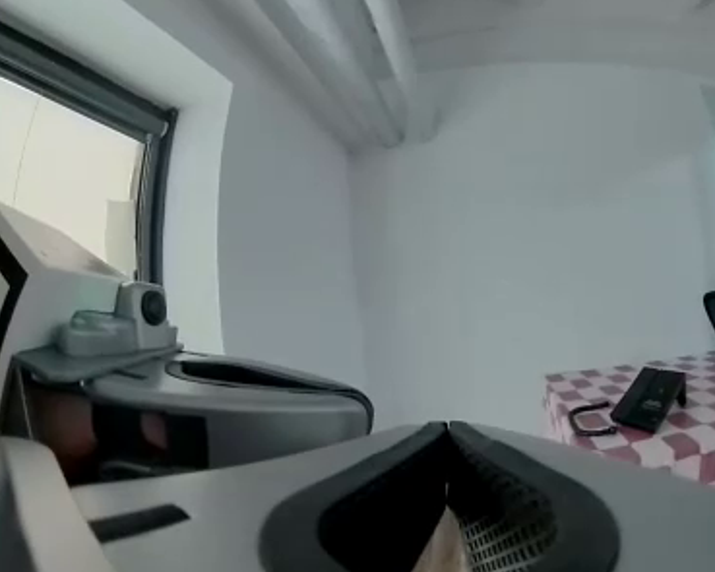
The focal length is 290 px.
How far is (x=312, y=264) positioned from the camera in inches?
54.13

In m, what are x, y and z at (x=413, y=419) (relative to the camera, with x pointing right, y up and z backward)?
(0.302, -0.800, -1.644)

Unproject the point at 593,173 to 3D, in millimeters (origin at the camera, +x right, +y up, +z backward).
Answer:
(1281, 645, -1206)

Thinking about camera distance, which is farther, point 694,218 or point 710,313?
point 694,218

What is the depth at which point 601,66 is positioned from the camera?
1.14 meters

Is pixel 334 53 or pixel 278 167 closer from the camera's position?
pixel 334 53

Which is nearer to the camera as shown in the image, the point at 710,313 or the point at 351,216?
the point at 710,313

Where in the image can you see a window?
[18,146]

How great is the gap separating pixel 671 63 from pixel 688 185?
1029 mm

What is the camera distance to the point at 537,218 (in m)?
1.35

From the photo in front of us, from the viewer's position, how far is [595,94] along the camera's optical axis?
1167 millimetres

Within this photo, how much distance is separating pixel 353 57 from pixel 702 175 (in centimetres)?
208.3

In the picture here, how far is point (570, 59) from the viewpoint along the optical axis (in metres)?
1.25

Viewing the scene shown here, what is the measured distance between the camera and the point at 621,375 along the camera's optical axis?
0.70m

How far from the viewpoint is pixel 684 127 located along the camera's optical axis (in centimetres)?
91.9

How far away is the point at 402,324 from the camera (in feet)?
5.45

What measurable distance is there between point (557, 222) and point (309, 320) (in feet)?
4.49

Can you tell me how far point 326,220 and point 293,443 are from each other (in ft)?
4.79
